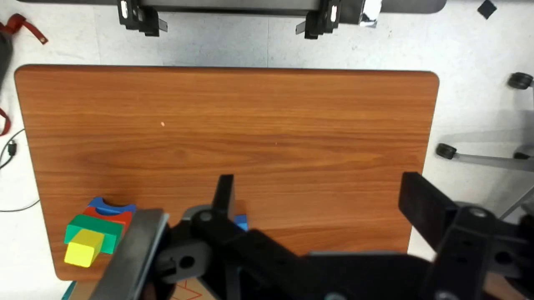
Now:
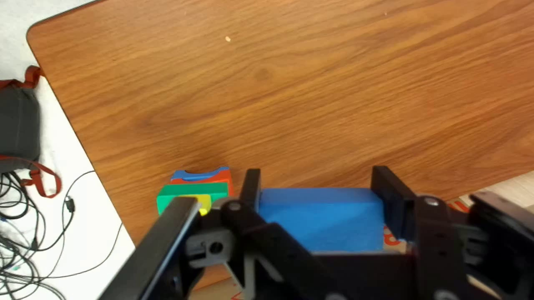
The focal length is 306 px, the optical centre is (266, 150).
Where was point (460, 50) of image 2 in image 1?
[318, 181]
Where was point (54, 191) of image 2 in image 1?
[1, 131]
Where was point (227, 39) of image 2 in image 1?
[162, 124]
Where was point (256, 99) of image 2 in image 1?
[170, 168]
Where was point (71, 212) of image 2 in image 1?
[11, 155]
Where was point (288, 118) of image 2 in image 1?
[190, 187]
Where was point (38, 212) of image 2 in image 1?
out of view
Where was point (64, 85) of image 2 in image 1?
[31, 114]
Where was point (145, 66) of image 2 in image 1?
[97, 122]
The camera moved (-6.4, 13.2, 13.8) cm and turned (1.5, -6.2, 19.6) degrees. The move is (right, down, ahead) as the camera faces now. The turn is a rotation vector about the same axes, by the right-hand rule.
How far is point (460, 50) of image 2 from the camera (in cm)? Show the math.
Same point in image 1: (318, 181)
Lens distortion: small
With the camera's turn undone = (318, 181) rotated by (-1.5, 6.2, -19.6) degrees = (361, 164)
Shift in y = 164 - 50 = 114 px
Pixels from centre = 164 - 150 = 14 px
Depth = (focal length * move down - pixels from centre * move ahead) / shift = (306 * 13.2 - 14 * 13.8) / 114 = (4039.2 - 193.2) / 114 = 3846 / 114 = 33.7 cm
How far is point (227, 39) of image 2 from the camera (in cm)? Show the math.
Same point in image 1: (162, 124)
Lens distortion: small
With the camera's turn undone = (162, 124) rotated by (-1.5, 6.2, -19.6) degrees = (196, 162)
Shift in y = 162 - 39 = 123 px
Pixels from centre = 162 - 150 = 12 px
Depth = (focal length * move down - pixels from centre * move ahead) / shift = (306 * 13.2 - 12 * 13.8) / 123 = (4039.2 - 165.6) / 123 = 3873.6 / 123 = 31.5 cm
